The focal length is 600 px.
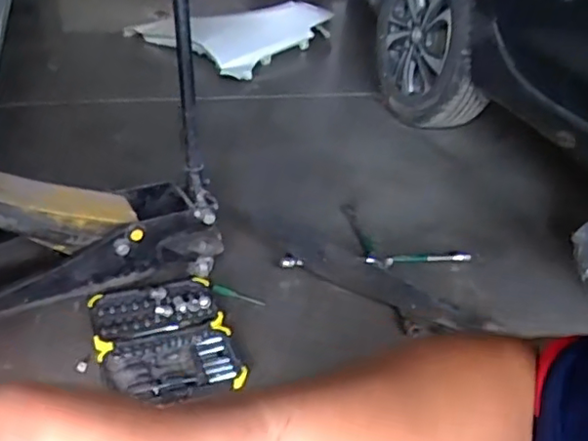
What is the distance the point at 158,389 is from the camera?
1100mm

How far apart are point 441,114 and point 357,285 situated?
944 mm

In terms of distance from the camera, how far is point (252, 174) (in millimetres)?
1953

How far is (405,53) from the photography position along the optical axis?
230.2 centimetres

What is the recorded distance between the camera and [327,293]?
141.7 centimetres

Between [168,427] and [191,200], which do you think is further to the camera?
[191,200]

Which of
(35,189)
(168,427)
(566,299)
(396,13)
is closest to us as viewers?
(168,427)

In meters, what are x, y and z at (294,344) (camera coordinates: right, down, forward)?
(0.001, 0.271, 1.312)

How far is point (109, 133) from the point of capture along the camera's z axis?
6.208ft

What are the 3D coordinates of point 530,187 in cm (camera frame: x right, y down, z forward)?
(68.5, -9.5, 174.5)

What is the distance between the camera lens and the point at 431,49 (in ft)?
6.902

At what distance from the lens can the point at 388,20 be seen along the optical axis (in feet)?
8.025

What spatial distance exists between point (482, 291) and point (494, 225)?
0.332 meters

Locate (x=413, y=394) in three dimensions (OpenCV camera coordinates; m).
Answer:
(0.058, 0.085, 0.293)

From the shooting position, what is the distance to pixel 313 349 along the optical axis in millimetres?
1310

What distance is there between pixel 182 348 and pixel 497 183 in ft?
3.472

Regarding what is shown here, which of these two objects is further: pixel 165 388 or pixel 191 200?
pixel 191 200

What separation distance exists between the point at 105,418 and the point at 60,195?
1.183 metres

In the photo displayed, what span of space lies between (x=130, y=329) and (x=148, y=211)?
35.5 centimetres

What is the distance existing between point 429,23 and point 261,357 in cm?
139.7

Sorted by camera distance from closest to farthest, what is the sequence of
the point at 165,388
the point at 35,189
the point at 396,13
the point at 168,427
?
the point at 168,427, the point at 165,388, the point at 35,189, the point at 396,13

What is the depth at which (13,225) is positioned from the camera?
46.89 inches

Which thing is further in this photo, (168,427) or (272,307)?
(272,307)
